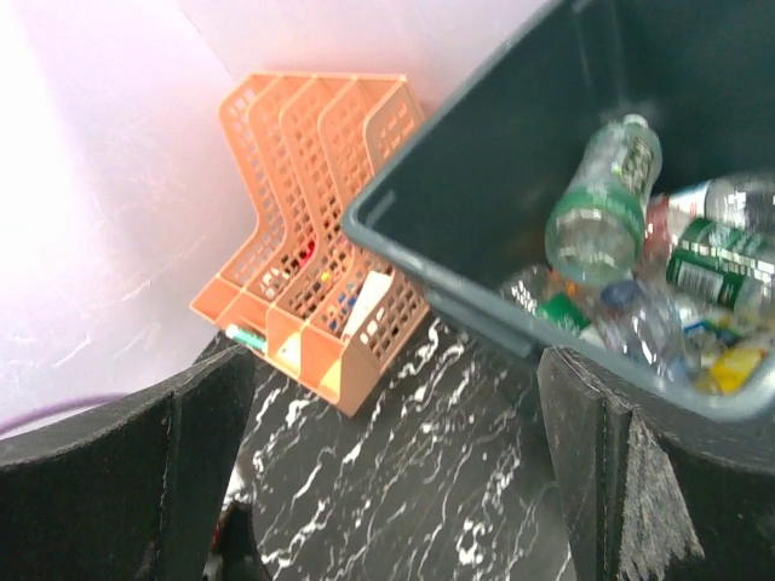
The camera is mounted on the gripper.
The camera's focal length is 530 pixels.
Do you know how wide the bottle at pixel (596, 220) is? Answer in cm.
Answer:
5.3cm.
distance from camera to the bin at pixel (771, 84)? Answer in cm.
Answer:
39.2cm.
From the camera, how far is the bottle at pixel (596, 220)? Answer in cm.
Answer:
34.3cm.
